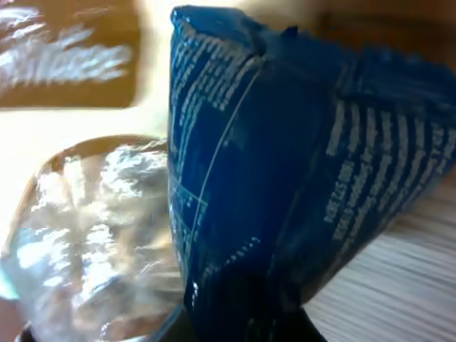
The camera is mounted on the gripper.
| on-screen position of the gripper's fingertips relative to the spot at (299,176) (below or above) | below |
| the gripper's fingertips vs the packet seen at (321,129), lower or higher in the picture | lower |
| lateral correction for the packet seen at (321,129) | right |
